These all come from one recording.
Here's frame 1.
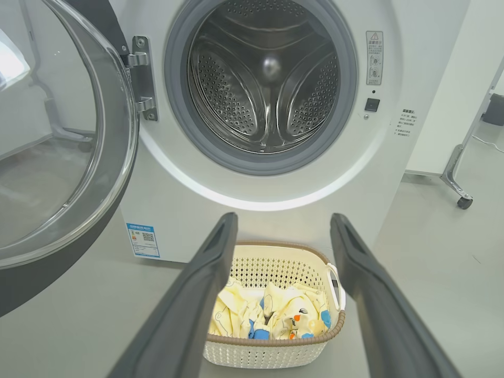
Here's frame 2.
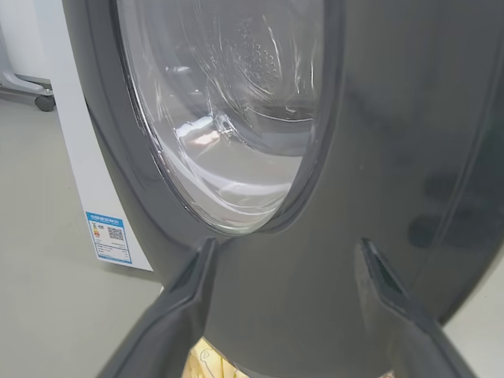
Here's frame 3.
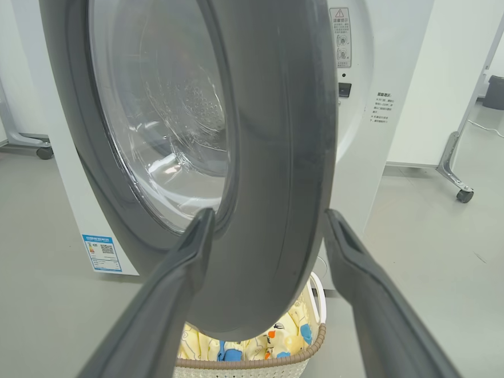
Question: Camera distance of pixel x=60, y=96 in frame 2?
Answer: 48.8 cm.

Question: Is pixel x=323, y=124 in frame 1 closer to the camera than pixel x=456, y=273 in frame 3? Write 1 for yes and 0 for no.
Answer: 1

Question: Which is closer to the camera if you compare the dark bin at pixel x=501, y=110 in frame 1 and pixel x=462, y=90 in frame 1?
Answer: Pixel x=462, y=90 in frame 1.

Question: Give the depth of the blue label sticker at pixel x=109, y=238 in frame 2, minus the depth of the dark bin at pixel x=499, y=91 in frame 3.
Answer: -163.9 cm.

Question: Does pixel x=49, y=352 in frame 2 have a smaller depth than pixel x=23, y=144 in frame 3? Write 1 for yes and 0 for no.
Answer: 1

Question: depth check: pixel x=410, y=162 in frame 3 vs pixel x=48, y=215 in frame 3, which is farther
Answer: Pixel x=410, y=162 in frame 3.

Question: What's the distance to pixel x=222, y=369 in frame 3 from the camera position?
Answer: 39.2 cm.

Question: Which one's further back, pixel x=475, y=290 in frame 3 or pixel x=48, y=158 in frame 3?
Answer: Pixel x=48, y=158 in frame 3.

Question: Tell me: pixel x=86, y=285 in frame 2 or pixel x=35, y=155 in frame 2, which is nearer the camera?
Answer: Pixel x=86, y=285 in frame 2.

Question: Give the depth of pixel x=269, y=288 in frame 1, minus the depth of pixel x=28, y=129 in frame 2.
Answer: -51.6 cm.

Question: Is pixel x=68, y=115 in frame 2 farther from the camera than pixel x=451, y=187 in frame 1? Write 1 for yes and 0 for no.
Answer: 0

